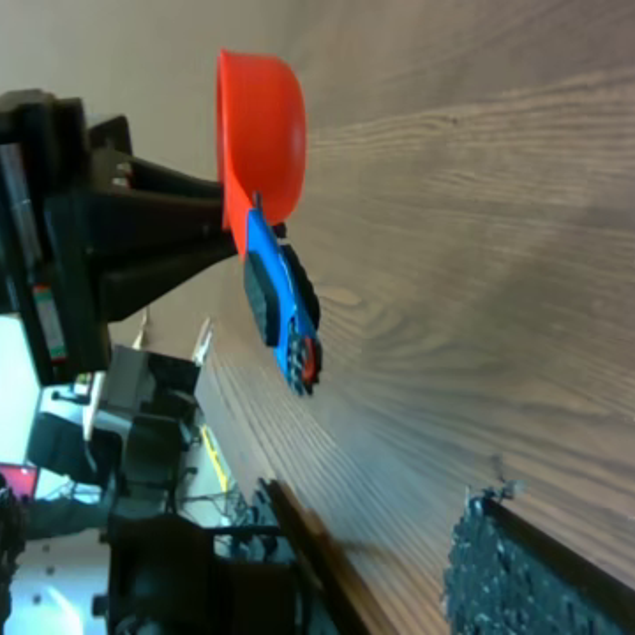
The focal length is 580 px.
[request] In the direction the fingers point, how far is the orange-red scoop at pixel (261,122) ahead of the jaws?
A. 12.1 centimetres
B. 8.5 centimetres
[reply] A
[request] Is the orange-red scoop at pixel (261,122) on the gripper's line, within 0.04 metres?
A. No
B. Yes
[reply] A
